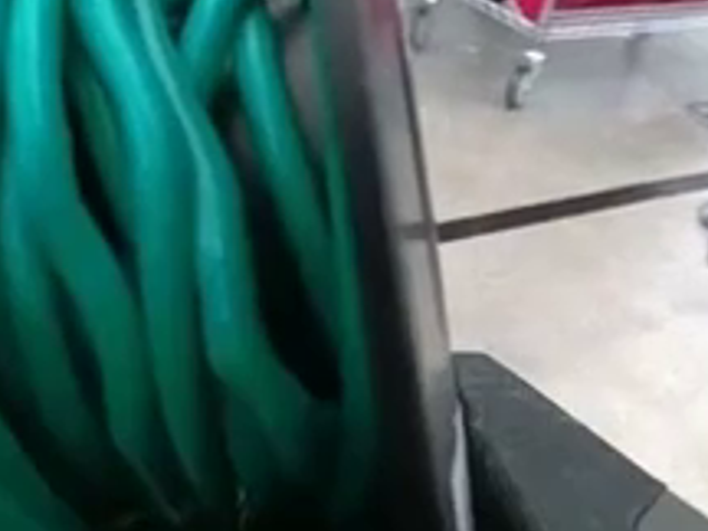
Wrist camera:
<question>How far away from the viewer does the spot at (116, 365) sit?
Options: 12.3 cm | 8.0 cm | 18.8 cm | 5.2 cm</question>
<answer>8.0 cm</answer>
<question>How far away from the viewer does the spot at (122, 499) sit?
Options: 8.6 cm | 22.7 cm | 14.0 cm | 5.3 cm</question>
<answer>8.6 cm</answer>
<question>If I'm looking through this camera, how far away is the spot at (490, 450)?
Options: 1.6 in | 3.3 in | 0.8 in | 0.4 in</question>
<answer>3.3 in</answer>
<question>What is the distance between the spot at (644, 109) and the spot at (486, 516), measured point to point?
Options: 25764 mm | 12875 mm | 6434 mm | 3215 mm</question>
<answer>3215 mm</answer>
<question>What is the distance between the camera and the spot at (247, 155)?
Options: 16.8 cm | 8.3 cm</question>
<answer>8.3 cm</answer>
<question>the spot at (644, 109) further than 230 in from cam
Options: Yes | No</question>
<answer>No</answer>
